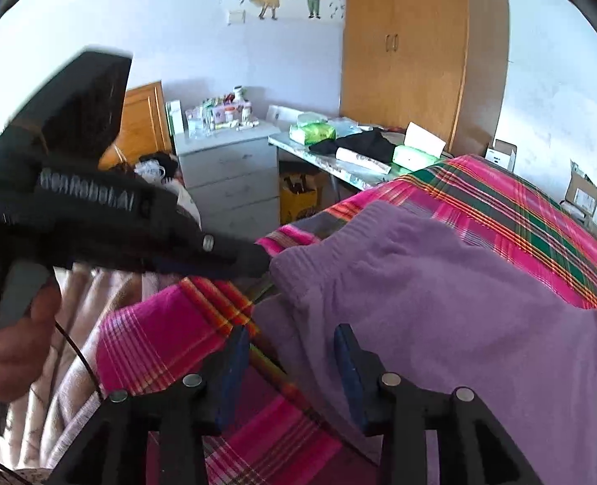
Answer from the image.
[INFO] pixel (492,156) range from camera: 106.0 cm
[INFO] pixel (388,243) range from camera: 17.0 cm
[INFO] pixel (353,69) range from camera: 123.8 cm
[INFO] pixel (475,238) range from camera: 22.0 cm
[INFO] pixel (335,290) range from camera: 14.4 cm
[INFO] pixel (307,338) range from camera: 11.9 cm
